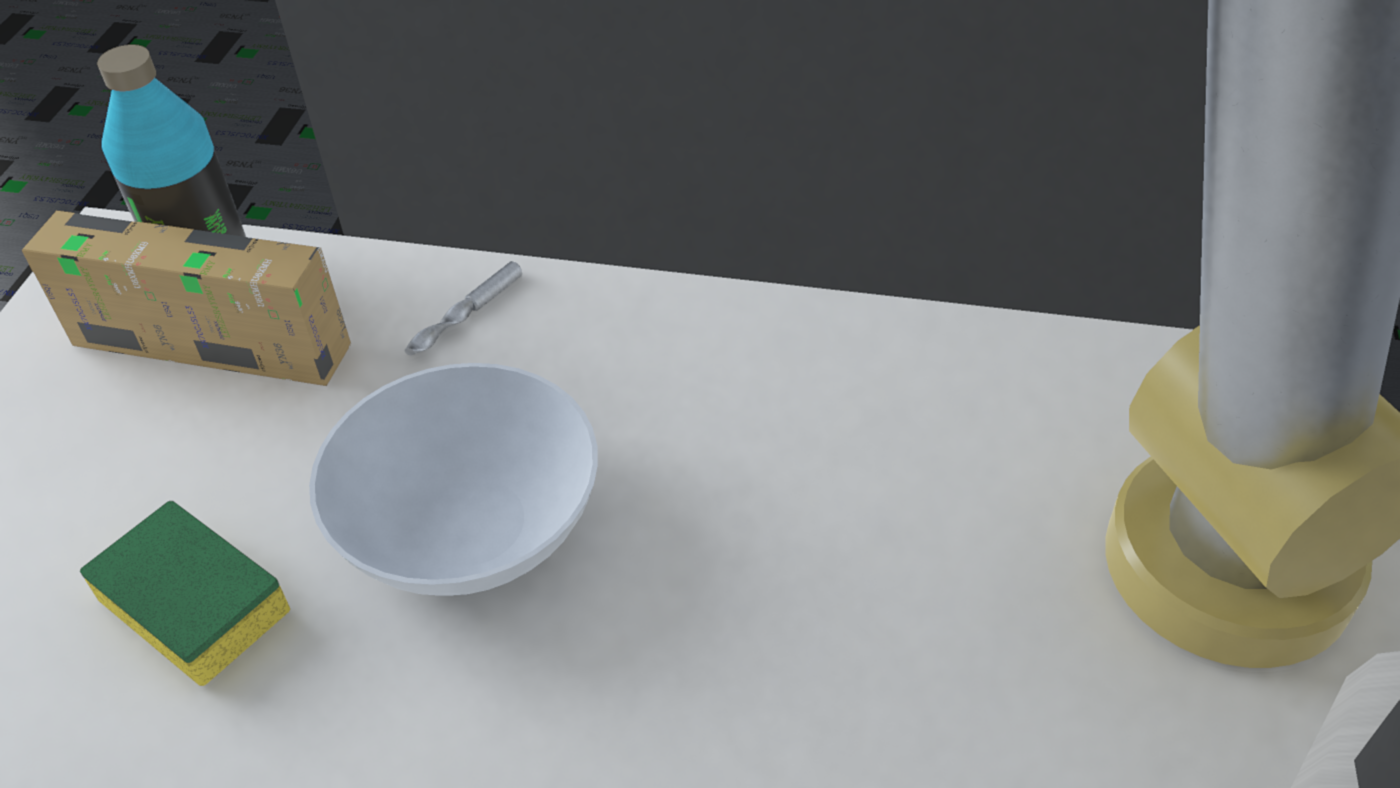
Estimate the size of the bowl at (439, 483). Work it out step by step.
Actual span ≈ 15.9 cm
Endpoints: (314, 515), (596, 444)
Apparent span = sqrt((596 - 314)^2 + (515 - 444)^2) = 291 px
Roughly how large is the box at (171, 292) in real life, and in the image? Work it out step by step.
Actual span ≈ 19.6 cm
Endpoints: (32, 270), (343, 320)
Apparent span = sqrt((343 - 32)^2 + (320 - 270)^2) = 315 px
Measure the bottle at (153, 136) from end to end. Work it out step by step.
Actual span ≈ 11.7 cm
Endpoints: (120, 46), (187, 228)
Apparent span = sqrt((187 - 120)^2 + (228 - 46)^2) = 194 px
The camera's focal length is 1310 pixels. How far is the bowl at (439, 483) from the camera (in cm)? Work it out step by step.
Distance from the camera = focal length * actual span / apparent span = 1310 * 15.9 / 291 = 71.6 cm
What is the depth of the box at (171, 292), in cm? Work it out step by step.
Distance from the camera = focal length * actual span / apparent span = 1310 * 19.6 / 315 = 81.5 cm
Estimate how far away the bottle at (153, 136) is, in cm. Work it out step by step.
Distance from the camera = focal length * actual span / apparent span = 1310 * 11.7 / 194 = 79.0 cm
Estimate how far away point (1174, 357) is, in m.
0.66
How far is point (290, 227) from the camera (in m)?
2.38
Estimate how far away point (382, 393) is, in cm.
77.0
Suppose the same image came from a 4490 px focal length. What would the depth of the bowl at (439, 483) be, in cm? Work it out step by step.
Distance from the camera = focal length * actual span / apparent span = 4490 * 15.9 / 291 = 245.3 cm
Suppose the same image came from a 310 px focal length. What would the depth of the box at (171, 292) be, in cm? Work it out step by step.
Distance from the camera = focal length * actual span / apparent span = 310 * 19.6 / 315 = 19.3 cm
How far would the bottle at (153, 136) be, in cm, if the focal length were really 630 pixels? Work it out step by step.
Distance from the camera = focal length * actual span / apparent span = 630 * 11.7 / 194 = 38.0 cm
